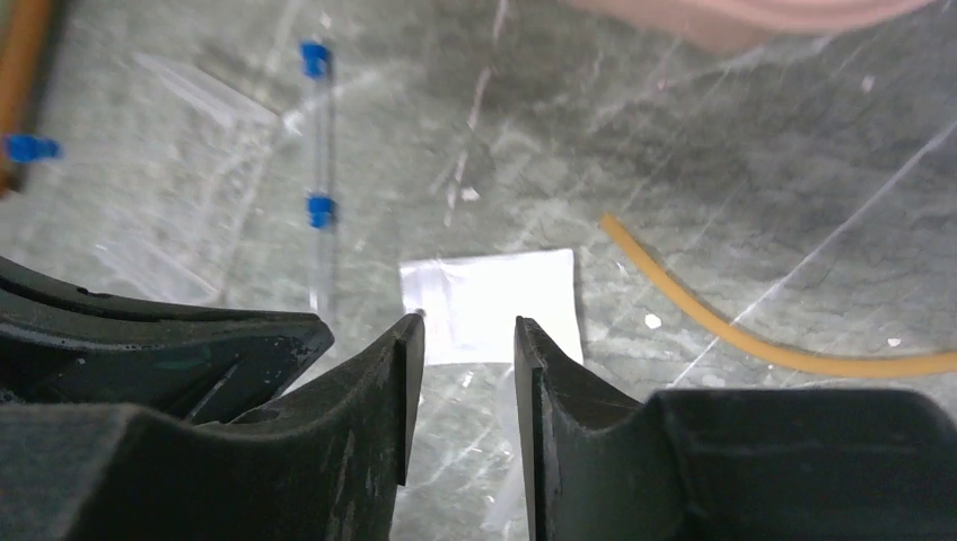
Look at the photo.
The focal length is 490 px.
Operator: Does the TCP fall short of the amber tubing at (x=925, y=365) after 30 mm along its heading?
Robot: no
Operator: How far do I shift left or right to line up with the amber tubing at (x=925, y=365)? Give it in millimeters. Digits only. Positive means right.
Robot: +188
